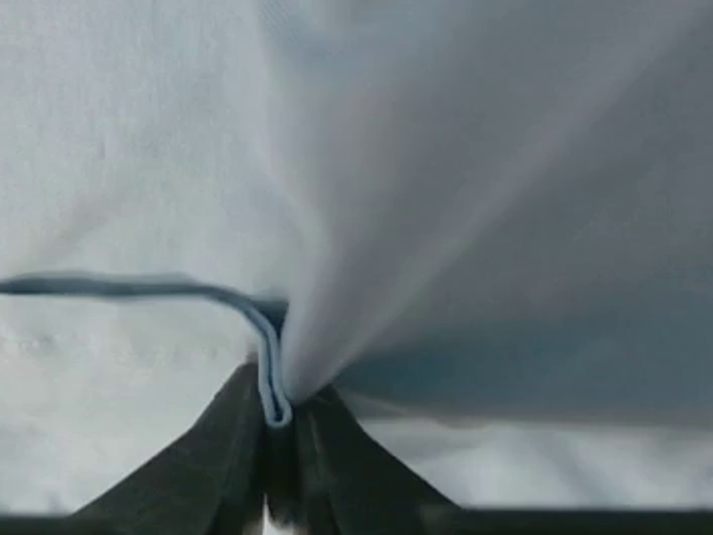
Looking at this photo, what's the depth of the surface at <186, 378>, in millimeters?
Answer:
165
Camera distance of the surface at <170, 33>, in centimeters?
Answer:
10.4
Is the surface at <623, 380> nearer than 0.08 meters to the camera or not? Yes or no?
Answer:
No
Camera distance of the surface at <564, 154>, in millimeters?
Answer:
105
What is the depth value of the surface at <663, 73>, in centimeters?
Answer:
9.5
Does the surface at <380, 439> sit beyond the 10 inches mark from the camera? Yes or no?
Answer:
No
